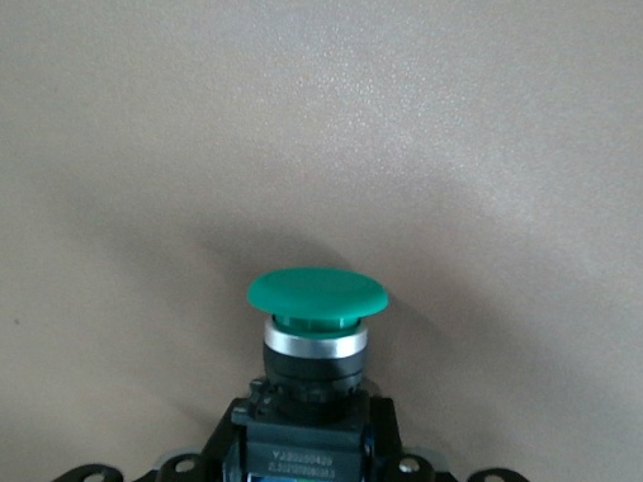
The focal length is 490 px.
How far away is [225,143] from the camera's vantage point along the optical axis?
0.158m

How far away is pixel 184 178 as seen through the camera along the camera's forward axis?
0.162 metres

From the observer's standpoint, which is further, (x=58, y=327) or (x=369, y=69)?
(x=58, y=327)

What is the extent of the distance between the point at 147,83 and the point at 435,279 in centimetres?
11.1

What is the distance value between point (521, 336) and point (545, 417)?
28 millimetres

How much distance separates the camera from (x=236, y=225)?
16.1 cm

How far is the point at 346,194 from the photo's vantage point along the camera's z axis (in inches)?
6.09

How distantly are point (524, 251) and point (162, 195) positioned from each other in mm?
117

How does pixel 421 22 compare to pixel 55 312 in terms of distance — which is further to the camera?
pixel 55 312

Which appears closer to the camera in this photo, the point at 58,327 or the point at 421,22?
the point at 421,22

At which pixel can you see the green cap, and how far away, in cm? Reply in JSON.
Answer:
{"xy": [318, 294], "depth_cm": 13.0}

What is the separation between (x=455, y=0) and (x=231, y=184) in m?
0.088

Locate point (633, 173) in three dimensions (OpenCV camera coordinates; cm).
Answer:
(9.3, -2.0, 14.2)

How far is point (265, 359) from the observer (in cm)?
13.8

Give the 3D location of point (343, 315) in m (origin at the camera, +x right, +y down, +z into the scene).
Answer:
(0.006, 0.019, 0.127)

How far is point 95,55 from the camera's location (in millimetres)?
162

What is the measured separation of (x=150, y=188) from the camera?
164 millimetres

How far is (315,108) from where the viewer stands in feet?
0.503
